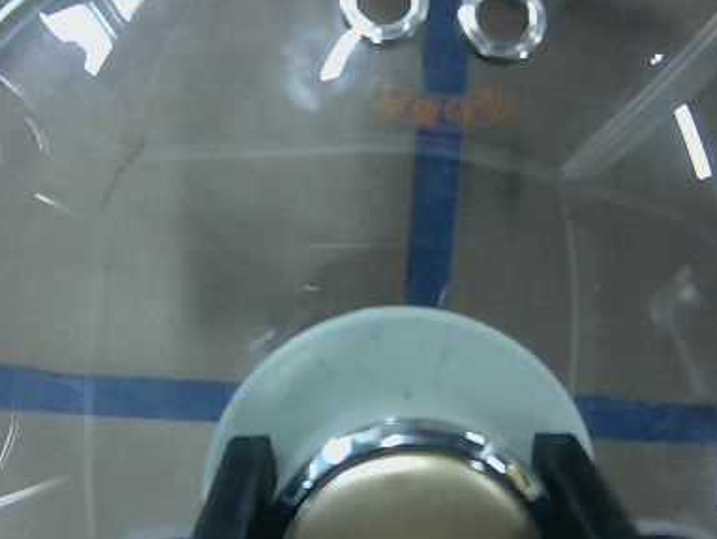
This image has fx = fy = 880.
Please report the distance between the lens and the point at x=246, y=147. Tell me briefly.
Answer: Maybe 18.9 centimetres.
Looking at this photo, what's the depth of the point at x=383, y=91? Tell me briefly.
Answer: Close to 18.8 centimetres.
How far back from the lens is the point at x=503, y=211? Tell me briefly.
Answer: I'd say 19.3 centimetres.
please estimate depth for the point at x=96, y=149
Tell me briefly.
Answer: Its depth is about 18.9 centimetres.
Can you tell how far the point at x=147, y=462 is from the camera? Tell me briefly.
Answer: The camera is 20.1 centimetres from the point at x=147, y=462.
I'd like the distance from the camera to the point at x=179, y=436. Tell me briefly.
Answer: Depth: 20.0 centimetres.
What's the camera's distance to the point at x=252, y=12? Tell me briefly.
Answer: 18.5 centimetres from the camera.
